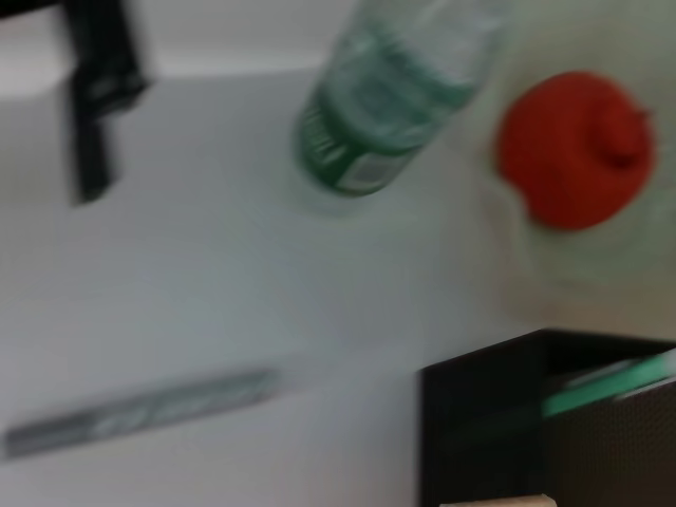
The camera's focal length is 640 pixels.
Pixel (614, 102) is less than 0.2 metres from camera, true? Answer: no
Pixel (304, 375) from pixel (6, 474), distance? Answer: about 0.131 metres
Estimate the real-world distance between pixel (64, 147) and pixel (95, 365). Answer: about 0.105 metres
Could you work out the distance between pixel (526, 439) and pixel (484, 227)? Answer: about 0.156 metres
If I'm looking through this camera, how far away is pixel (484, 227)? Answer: about 0.369 metres
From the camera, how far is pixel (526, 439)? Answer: about 0.238 metres
